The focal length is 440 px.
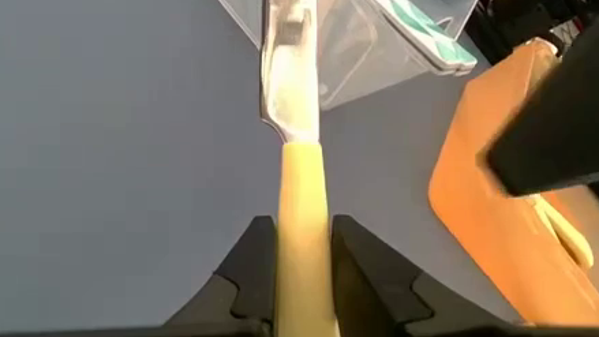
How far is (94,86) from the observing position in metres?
0.202

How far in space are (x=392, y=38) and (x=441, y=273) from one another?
192mm

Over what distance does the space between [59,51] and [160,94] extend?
0.168 ft

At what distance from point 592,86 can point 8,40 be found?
0.213m

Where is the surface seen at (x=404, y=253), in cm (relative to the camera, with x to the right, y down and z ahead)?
(7.2, 5.9, 31.9)

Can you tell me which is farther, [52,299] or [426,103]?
[426,103]

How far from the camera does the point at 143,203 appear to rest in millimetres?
202

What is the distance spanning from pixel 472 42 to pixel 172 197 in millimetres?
386

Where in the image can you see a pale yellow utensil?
(300, 186)

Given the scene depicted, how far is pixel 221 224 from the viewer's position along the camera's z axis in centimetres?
22.7

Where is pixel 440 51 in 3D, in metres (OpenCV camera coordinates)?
(0.067, -0.056, 0.221)

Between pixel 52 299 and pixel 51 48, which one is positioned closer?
pixel 52 299

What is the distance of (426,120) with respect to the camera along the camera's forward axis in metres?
0.389

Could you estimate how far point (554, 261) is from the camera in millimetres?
317

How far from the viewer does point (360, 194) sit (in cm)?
30.6

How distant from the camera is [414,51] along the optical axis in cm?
22.5

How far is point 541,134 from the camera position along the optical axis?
0.120 meters

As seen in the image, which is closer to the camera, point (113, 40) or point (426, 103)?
point (113, 40)
